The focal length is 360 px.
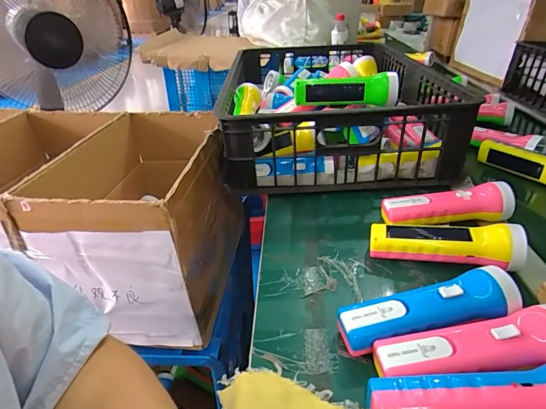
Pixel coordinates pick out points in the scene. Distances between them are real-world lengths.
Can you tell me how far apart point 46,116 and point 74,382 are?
0.669 metres

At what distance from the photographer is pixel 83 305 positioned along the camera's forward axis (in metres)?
0.283

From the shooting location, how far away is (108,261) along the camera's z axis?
1.526ft

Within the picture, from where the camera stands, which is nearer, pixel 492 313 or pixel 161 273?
pixel 492 313

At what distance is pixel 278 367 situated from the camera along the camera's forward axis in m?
0.326

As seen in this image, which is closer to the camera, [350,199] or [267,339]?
[267,339]

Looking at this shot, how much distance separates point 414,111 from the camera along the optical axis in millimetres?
516

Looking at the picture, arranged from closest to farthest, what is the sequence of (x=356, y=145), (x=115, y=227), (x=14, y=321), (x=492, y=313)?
(x=14, y=321) → (x=492, y=313) → (x=115, y=227) → (x=356, y=145)

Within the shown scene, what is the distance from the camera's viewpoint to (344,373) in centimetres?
31.7

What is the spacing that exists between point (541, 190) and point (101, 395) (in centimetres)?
67.3

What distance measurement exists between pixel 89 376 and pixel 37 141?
0.696 metres

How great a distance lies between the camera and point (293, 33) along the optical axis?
143.6cm

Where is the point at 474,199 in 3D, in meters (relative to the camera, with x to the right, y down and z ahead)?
(0.266, -0.007, 0.473)

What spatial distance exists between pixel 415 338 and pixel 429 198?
23.1 centimetres

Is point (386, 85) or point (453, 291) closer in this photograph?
point (453, 291)

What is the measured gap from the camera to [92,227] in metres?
0.440

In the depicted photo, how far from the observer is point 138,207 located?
1.373ft

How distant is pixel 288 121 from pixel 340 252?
20.1cm

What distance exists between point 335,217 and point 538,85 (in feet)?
2.352

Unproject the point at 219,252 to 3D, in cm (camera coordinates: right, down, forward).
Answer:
(-9.2, 8.2, 61.7)

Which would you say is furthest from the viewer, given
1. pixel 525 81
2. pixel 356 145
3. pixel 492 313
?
pixel 525 81

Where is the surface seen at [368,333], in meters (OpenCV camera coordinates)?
(0.085, 0.115, 0.320)

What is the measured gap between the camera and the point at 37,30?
0.807 meters
